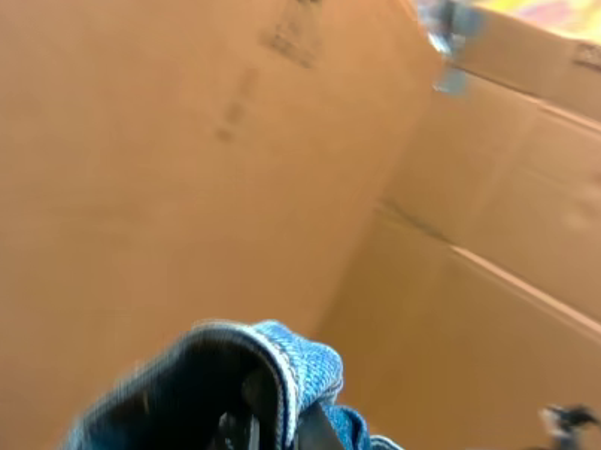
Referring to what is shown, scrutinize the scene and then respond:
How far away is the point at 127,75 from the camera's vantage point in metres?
0.36

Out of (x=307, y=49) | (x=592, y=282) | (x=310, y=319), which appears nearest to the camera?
(x=307, y=49)

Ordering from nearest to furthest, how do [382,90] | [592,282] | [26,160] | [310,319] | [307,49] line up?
[26,160] < [307,49] < [382,90] < [592,282] < [310,319]

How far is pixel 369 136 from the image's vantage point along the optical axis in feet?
2.58

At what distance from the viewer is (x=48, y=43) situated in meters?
0.30

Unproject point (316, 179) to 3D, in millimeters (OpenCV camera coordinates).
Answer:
(23, -66, 721)

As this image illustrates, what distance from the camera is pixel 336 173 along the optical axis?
2.508 feet

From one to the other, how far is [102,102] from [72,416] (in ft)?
1.28

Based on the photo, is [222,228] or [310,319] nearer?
[222,228]

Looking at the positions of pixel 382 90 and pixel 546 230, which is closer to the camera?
pixel 382 90

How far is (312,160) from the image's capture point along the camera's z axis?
0.68 meters

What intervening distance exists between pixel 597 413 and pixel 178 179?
2.794 feet

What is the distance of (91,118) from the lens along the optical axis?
0.36 m

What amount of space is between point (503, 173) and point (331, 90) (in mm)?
478

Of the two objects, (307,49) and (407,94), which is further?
(407,94)

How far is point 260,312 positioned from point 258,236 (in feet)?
0.66

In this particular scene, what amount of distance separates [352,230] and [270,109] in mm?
476

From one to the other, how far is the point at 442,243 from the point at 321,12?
0.61 meters

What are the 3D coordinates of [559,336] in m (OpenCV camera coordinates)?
(0.474, 0.204, 0.899)

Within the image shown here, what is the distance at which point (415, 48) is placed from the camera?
746mm

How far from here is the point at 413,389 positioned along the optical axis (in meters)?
1.03

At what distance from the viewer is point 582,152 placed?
0.89m

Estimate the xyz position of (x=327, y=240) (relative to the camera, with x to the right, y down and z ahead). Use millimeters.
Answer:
(48, 29, 888)
